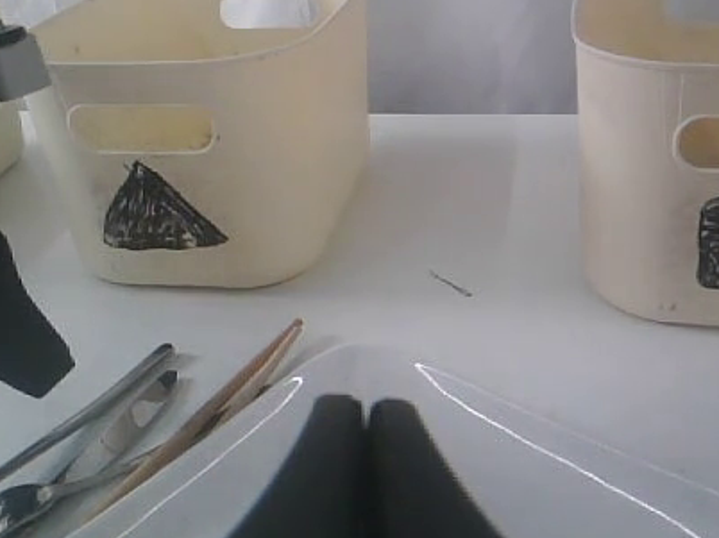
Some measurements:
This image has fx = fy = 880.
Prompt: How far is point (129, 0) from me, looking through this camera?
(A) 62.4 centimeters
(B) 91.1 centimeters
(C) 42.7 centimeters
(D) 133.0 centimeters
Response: A

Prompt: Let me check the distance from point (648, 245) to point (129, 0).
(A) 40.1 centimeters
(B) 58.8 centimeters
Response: A

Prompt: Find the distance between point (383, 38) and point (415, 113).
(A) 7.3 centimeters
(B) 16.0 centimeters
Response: A

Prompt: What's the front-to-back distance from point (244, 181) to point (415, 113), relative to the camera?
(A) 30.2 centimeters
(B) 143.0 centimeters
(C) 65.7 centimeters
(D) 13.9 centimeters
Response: A

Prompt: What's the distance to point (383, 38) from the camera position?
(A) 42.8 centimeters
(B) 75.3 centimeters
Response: B

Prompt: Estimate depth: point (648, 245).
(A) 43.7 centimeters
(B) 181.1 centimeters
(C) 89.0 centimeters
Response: A

